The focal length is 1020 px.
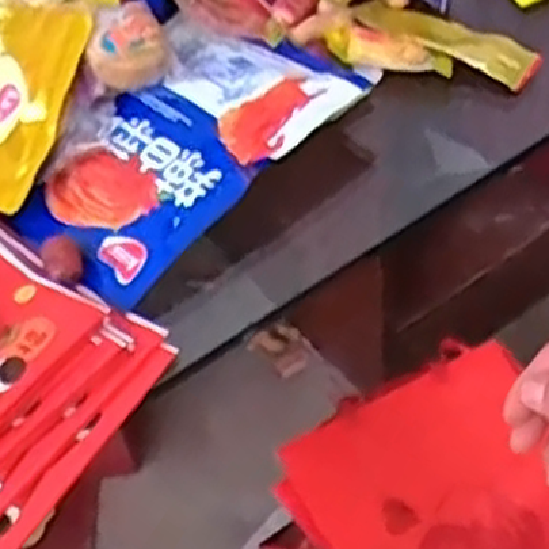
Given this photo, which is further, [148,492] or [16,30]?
[148,492]

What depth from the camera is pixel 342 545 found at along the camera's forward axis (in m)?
0.67

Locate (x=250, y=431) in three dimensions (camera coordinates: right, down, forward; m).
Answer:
(-0.023, 0.150, 0.962)

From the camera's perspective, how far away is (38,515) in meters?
0.43

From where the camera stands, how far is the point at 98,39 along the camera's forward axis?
525 mm

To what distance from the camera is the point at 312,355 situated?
102.2cm

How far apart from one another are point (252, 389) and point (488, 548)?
1.261ft

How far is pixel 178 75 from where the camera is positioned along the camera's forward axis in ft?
1.78

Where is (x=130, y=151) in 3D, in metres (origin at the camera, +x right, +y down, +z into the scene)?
(-0.069, -0.059, 0.519)

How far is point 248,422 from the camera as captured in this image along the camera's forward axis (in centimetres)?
96.9

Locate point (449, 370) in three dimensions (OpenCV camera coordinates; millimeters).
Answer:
(129, 71, 740)

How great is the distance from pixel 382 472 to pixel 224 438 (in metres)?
0.28

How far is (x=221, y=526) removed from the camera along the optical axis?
2.942 feet

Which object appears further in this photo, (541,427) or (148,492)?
(148,492)

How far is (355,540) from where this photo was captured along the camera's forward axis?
666 mm

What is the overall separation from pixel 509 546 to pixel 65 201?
355 mm

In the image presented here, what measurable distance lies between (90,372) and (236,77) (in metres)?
0.18

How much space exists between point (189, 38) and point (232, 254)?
55.3 centimetres

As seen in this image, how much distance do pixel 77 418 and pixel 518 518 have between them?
345 mm

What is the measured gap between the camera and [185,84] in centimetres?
54.0
